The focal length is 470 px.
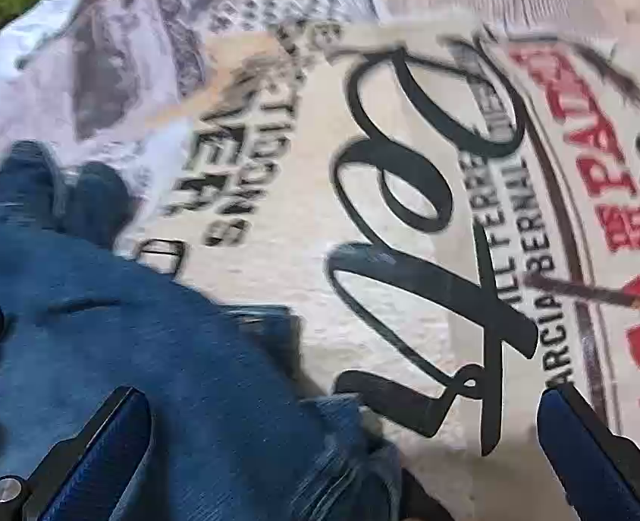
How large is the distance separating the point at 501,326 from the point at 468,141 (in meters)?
0.09

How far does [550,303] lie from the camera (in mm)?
172

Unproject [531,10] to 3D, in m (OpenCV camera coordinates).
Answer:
(0.161, -0.193, 0.296)

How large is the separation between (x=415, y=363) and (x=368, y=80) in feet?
0.49

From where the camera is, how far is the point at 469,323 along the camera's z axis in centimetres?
17.2

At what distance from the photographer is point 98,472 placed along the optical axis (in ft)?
0.27

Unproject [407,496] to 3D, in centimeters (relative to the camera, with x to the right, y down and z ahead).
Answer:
(3.1, 8.6, 15.4)

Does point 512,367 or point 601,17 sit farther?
point 601,17

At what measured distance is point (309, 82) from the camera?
0.25 m

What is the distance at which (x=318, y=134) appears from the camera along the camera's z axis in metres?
0.23

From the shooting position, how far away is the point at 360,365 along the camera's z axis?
171 millimetres

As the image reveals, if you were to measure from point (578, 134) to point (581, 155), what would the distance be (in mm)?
14

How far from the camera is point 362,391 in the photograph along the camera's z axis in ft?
0.55

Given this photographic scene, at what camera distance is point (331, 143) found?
21.8cm

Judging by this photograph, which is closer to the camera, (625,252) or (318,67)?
(625,252)

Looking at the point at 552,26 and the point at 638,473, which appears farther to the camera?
the point at 552,26

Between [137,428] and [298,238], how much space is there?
0.368 ft

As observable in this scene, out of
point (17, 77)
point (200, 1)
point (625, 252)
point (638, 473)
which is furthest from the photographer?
point (17, 77)

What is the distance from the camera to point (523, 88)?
0.700 ft

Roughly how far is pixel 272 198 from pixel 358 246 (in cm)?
5.0

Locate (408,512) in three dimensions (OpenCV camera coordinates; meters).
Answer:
(0.031, 0.092, 0.151)

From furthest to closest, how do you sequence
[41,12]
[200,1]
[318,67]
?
[41,12] > [200,1] > [318,67]

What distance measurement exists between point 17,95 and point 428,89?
0.46 metres
